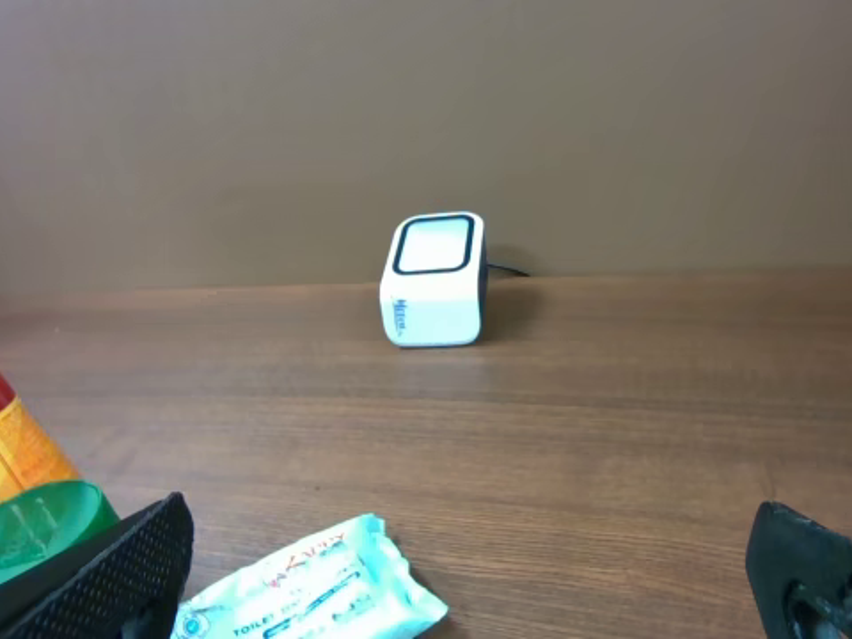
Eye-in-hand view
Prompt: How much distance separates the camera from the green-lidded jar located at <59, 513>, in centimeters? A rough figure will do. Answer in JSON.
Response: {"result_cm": 26}

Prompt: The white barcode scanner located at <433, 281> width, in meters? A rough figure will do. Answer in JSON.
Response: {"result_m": 0.09}

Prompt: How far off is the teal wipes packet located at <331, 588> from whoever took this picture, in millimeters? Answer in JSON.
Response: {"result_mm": 270}

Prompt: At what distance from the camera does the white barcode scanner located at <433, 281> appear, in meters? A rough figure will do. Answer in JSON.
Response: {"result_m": 0.50}

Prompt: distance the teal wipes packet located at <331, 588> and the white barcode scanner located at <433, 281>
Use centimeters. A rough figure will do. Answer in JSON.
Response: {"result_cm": 28}

